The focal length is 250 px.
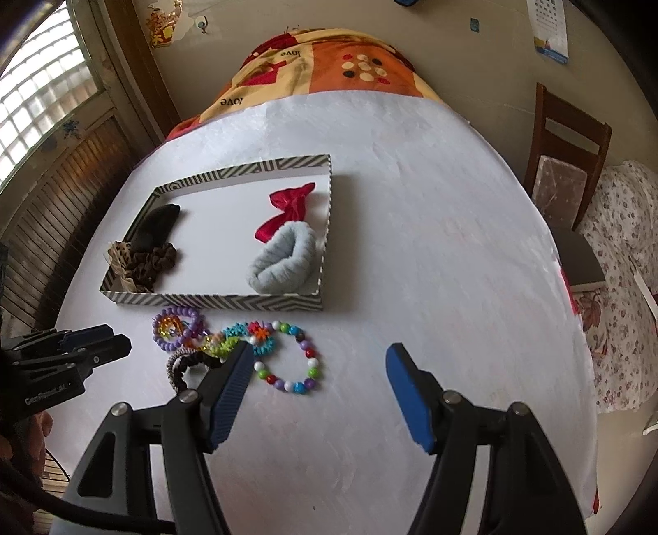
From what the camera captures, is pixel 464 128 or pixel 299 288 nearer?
pixel 299 288

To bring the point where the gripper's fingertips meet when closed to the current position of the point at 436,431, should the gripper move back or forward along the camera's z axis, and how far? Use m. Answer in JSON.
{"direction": "back", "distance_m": 0.066}

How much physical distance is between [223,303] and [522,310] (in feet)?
1.051

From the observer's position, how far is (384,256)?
266mm

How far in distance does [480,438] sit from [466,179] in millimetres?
372

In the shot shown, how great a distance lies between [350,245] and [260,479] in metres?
0.257

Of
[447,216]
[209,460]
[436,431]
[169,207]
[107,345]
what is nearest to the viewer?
[436,431]

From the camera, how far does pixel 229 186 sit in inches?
14.88

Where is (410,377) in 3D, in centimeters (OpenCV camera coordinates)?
(3.5, 3.7, 8.7)

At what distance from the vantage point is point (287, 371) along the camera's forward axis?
0.709 feet

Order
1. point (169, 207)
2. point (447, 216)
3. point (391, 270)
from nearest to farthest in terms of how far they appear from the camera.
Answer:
point (391, 270), point (447, 216), point (169, 207)

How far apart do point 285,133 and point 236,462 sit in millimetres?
480

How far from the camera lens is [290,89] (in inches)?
16.01

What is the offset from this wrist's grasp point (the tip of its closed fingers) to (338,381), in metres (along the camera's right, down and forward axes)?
(0.017, 0.051, 0.078)

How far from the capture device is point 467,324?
21.3cm

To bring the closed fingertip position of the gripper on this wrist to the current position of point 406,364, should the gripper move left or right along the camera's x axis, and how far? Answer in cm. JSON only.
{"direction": "right", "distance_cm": 3.5}

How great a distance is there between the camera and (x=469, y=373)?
0.621 feet

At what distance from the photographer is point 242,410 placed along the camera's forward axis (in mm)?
202

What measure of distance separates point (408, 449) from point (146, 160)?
743mm

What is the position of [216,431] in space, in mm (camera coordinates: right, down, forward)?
(-33, 48, 65)

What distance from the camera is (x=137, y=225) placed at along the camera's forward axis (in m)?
0.340

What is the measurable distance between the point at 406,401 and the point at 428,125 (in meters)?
0.461

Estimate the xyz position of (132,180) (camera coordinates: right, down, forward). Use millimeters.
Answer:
(-473, -258, 475)

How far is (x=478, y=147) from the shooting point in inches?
13.17

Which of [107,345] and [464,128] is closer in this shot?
[107,345]

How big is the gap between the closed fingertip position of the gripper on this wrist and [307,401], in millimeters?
99

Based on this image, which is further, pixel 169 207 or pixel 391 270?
pixel 169 207
